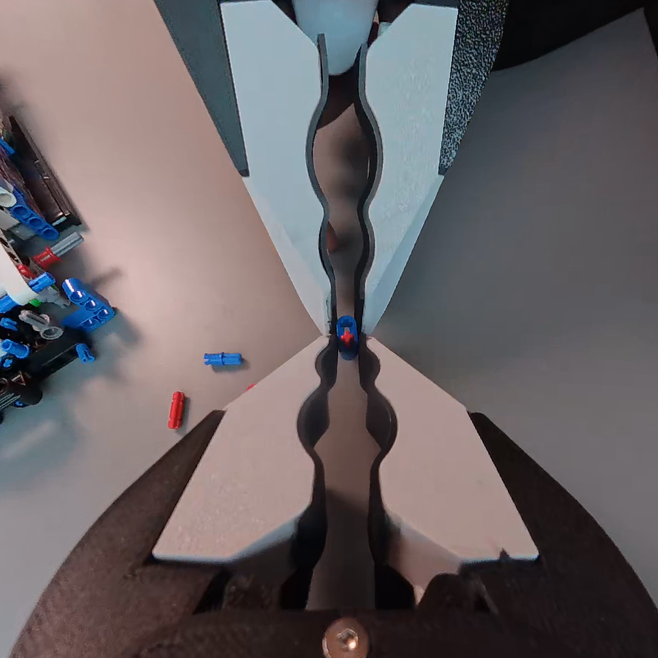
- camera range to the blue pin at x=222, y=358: 0.168 m
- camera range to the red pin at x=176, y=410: 0.162 m
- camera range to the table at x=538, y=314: 0.158 m
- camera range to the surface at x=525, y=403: 0.143 m
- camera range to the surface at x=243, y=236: 0.202 m
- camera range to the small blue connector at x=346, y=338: 0.144 m
